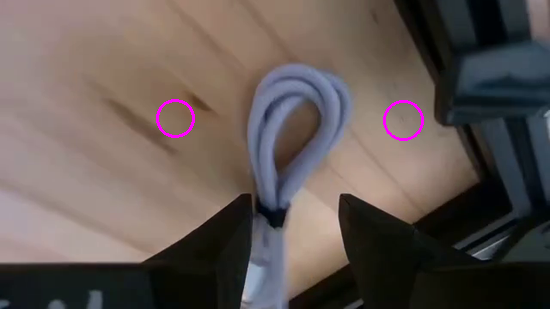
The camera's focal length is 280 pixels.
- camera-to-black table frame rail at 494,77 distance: 7.0 centimetres
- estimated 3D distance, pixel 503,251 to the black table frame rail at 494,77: 12.2 centimetres
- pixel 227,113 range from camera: 9.6 centimetres
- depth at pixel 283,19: 8.2 centimetres
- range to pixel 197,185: 11.1 centimetres
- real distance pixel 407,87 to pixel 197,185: 8.9 centimetres
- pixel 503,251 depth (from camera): 14.6 centimetres
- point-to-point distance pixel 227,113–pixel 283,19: 3.5 centimetres
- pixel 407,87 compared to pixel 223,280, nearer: pixel 223,280
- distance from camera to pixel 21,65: 7.7 centimetres
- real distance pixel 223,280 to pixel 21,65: 8.1 centimetres
